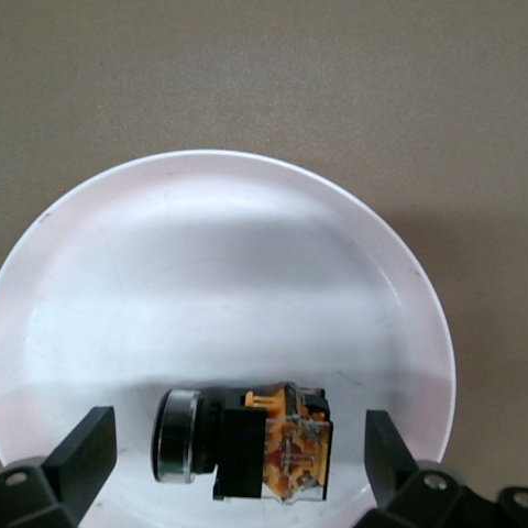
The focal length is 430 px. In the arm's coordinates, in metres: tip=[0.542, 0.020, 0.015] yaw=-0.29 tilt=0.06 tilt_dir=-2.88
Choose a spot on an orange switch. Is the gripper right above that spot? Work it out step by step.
Orange switch: at (248, 446)
Spot straight below the gripper: (244, 420)
Offset right in the picture ~ 0.003 m
Offset up in the picture ~ -0.005 m
Picture right, in the arm's axes = (cos(yaw), sin(yaw)) = (cos(-0.29), sin(-0.29)) = (0.958, -0.286)
Picture up, in the arm's axes = (-sin(yaw), cos(yaw)) = (0.286, 0.958)
Move = offset right * picture right + offset up * picture up = 0.003 * (0.958, -0.286) + (-0.005) * (0.286, 0.958) = (0.001, -0.006) m
Target = tip + move = (0.542, 0.020) + (0.001, -0.006) = (0.543, 0.014) m
Distance to move = sqrt(0.001**2 + (-0.006)**2) = 0.006 m
Lined up (within 0.02 m)? 0.006 < 0.02, so yes
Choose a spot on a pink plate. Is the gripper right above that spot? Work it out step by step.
Pink plate: at (216, 276)
Spot straight below the gripper: (244, 420)
Offset right in the picture ~ -0.012 m
Offset up in the picture ~ 0.054 m
Picture right, in the arm's axes = (cos(yaw), sin(yaw)) = (cos(-0.29), sin(-0.29)) = (0.958, -0.286)
Picture up, in the arm's axes = (-sin(yaw), cos(yaw)) = (0.286, 0.958)
Move = offset right * picture right + offset up * picture up = -0.012 * (0.958, -0.286) + 0.054 * (0.286, 0.958) = (0.004, 0.055) m
Target = tip + move = (0.542, 0.020) + (0.004, 0.055) = (0.546, 0.075) m
Distance to move = sqrt(0.004**2 + 0.055**2) = 0.055 m
Lined up (within 0.02 m)? 0.055 >= 0.02, so no
